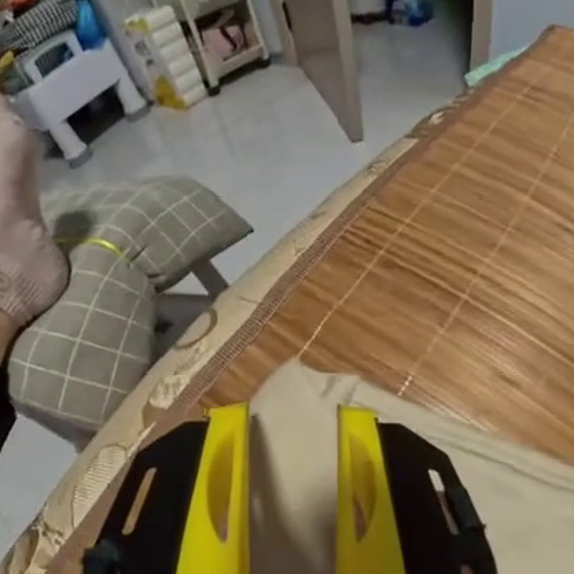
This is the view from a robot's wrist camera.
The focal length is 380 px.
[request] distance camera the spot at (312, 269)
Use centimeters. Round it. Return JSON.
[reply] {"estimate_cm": 26}
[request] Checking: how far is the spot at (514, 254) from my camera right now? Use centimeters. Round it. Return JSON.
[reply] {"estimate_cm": 24}
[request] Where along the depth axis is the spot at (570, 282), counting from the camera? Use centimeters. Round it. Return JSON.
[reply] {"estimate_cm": 22}
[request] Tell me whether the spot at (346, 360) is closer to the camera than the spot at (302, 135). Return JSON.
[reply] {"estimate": true}
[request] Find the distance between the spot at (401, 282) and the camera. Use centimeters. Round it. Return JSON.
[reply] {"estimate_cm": 24}
